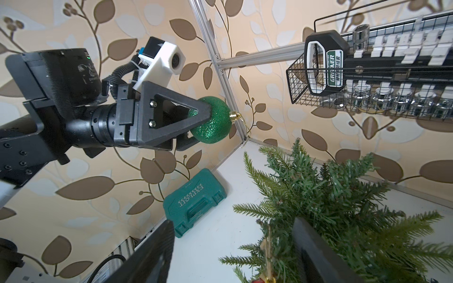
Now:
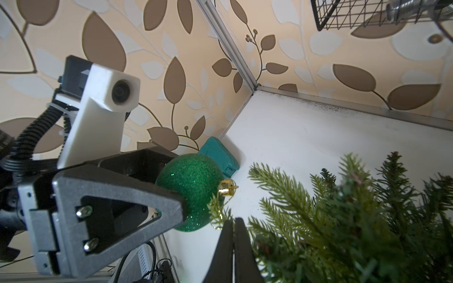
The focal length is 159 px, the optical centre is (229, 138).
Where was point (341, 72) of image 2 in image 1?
[307, 135]
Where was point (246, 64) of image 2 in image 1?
[242, 119]
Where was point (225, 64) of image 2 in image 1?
hidden
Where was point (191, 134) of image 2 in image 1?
[187, 163]
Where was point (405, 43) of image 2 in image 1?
[339, 123]
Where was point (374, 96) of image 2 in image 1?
[327, 154]
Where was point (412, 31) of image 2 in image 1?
[341, 117]
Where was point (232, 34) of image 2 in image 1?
[236, 97]
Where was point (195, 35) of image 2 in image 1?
[210, 91]
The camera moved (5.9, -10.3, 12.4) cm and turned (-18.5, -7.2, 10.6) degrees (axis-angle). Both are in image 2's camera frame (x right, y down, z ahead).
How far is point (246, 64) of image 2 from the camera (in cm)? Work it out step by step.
In image 1: (242, 119)
Lens distortion: small, but non-square pixels can throw off triangulation
Estimated depth ≈ 69.5 cm
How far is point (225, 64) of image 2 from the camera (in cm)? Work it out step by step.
In image 1: hidden, so can't triangulate
Estimated depth ≈ 68.6 cm
